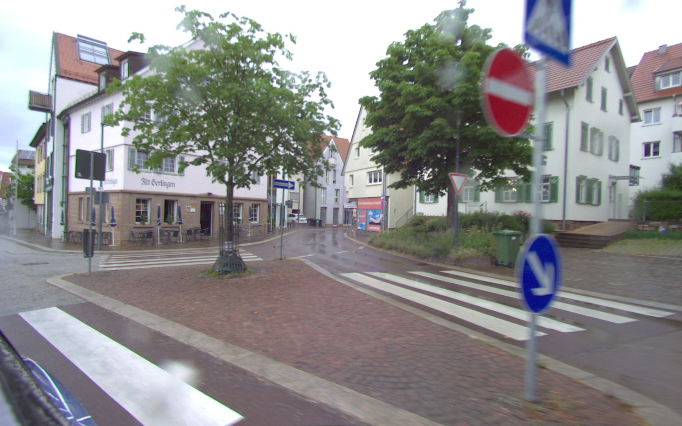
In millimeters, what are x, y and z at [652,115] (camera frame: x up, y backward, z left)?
(7560, -28497, -25477)

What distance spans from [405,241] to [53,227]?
85.2ft

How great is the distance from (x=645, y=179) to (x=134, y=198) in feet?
122

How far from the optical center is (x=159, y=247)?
19180mm

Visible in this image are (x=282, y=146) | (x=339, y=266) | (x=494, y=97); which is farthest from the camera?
(x=339, y=266)

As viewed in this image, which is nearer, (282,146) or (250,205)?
(282,146)

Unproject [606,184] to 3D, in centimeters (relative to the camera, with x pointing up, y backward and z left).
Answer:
(152, -2025, -1547)

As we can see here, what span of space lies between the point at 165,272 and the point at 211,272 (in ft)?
5.05

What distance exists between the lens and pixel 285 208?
4030 cm

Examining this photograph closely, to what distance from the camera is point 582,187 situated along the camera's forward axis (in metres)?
18.6

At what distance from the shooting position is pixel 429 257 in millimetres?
12829

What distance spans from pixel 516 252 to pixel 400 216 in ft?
59.7

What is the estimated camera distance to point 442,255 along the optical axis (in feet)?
40.0

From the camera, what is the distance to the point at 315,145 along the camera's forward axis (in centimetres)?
975

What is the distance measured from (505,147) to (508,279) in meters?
4.47

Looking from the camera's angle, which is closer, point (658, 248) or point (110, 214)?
point (658, 248)

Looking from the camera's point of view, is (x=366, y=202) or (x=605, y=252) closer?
(x=605, y=252)

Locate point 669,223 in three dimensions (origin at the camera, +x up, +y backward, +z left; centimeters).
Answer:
(-51, -1567, -1477)

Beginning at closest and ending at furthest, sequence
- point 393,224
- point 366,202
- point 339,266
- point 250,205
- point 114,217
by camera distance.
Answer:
1. point 339,266
2. point 114,217
3. point 250,205
4. point 393,224
5. point 366,202

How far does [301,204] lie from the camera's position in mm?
52224

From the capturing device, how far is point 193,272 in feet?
33.0

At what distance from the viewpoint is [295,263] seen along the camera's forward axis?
11685mm

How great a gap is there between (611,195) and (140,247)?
27.5 m
